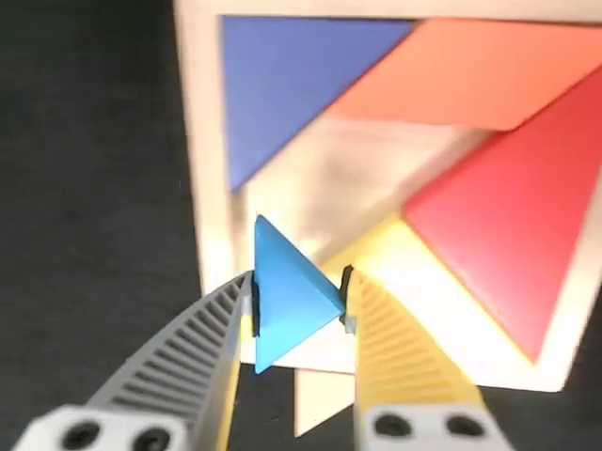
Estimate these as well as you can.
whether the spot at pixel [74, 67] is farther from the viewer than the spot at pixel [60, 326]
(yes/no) no
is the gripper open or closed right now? closed on a piece
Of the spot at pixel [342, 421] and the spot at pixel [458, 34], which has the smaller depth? the spot at pixel [458, 34]
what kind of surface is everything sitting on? a dark, blackish surface
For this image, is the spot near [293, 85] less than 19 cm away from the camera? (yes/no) yes
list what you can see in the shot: Gripper fingers, a wooden puzzle tray, and blue, orange, red, yellow and light blue puzzle pieces, plus a pale wood-coloured piece at the tray's edge.
